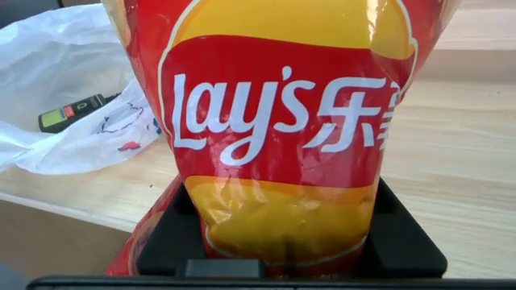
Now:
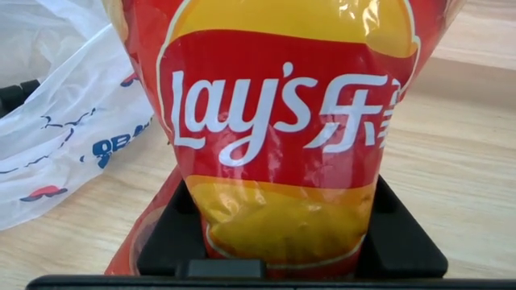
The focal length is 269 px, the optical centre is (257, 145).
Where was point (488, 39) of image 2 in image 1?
[460, 27]
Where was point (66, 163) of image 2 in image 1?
[139, 129]
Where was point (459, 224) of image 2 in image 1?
[393, 158]
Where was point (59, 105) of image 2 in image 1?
[136, 95]
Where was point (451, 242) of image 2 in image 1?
[381, 168]
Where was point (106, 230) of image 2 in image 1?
[160, 165]
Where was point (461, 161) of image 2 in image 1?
[413, 120]
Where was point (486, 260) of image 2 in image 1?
[405, 177]
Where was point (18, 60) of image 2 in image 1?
[113, 84]
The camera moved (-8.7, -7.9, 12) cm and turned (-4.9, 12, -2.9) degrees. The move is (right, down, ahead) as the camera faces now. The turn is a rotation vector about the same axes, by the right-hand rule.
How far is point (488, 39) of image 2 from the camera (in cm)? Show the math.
Same point in image 1: (460, 27)
Lens distortion: small
With the camera's turn undone = (460, 27) rotated by (4.9, -12, 2.9) degrees = (394, 24)
Disparity in x = 394 - 488 = -94 px
Pixels from centre = 394 - 257 = 137 px
Depth = (focal length × move right - pixels from centre × move ahead) / disparity = (269 × (-8.7) - 137 × 12) / (-94) = (-2340.3 - 1644) / (-94) = -3984.3 / (-94) = 42.4 cm
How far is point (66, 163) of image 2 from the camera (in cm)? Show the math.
Same point in image 1: (139, 129)
Lens distortion: small
With the camera's turn undone = (139, 129) rotated by (4.9, -12, 2.9) degrees = (64, 94)
Disparity in y = 94 - 163 = -69 px
Pixels from centre = 94 - 145 = -51 px
Depth = (focal length × move down - pixels from centre × move ahead) / disparity = (269 × (-7.9) - (-51) × 12) / (-69) = (-2125.1 - (-612)) / (-69) = -1513.1 / (-69) = 21.9 cm
